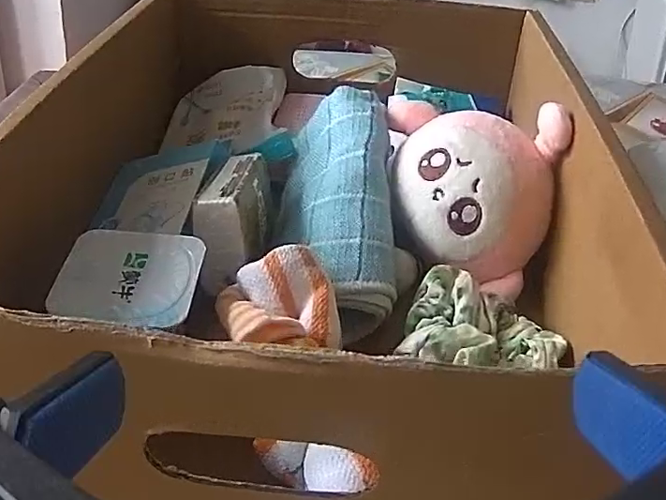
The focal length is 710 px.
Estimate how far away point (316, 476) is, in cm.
26.1
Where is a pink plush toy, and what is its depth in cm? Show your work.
Position in the image: (470, 183)
Edges: (393, 196), (551, 202)
Span in pixels = √((551 − 393)² + (202 − 196)²) = 158 px
Actual span ≈ 8.8 cm
Depth = focal length × actual span ÷ span in pixels = 710 × 8.8 ÷ 158 = 39.5 cm
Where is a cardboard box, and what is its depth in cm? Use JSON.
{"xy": [481, 458], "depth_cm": 21.4}
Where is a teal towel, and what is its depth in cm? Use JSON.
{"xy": [334, 204], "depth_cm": 37.8}
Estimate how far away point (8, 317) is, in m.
0.200
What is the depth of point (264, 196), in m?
0.399
